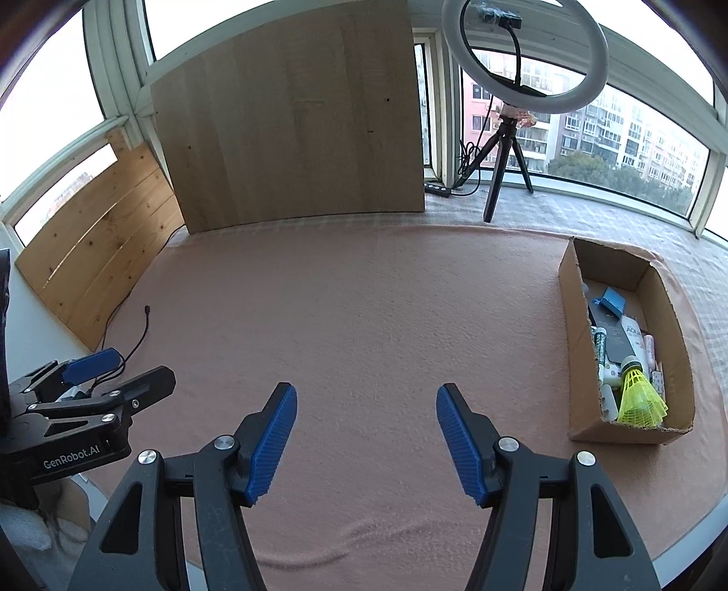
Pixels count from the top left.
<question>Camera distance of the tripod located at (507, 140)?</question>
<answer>Roughly 37.2 centimetres.</answer>
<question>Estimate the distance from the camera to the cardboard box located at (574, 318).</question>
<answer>Depth: 26.0 centimetres.</answer>
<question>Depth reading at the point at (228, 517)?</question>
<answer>Estimated at 4.7 centimetres.</answer>
